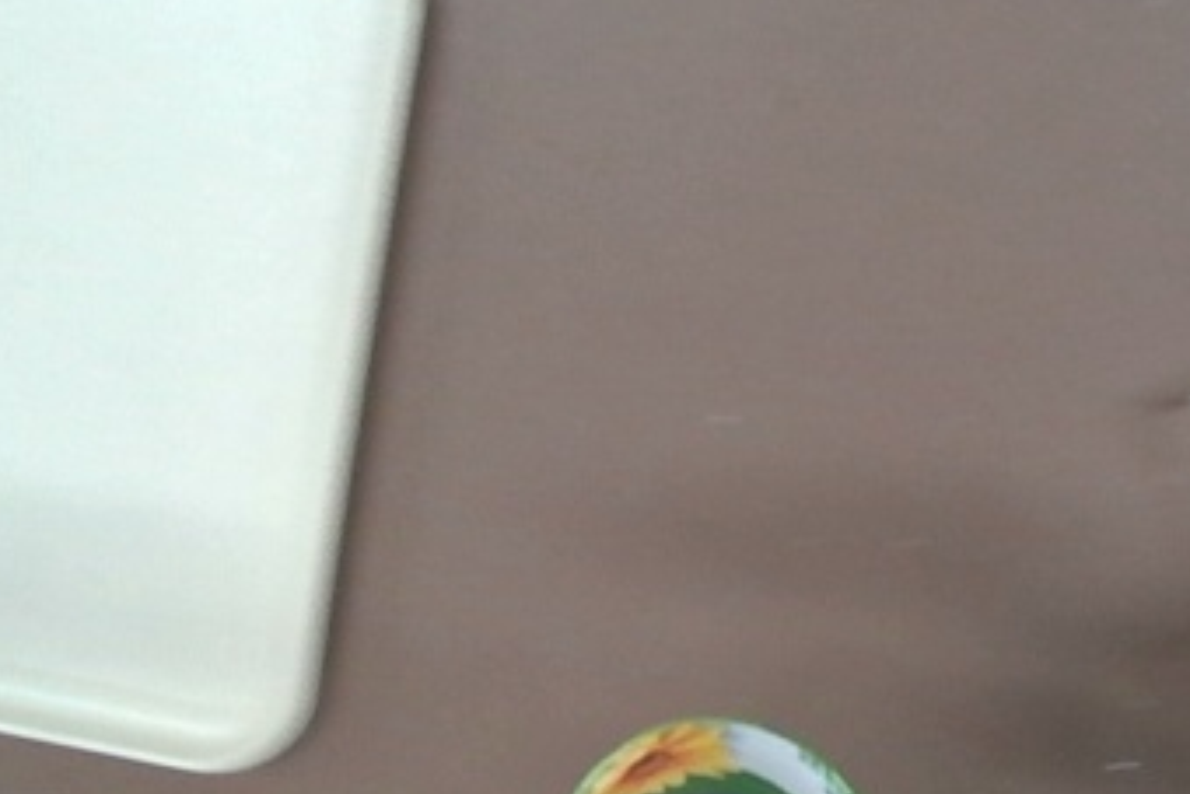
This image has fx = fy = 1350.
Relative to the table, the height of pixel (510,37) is 0.0 cm.
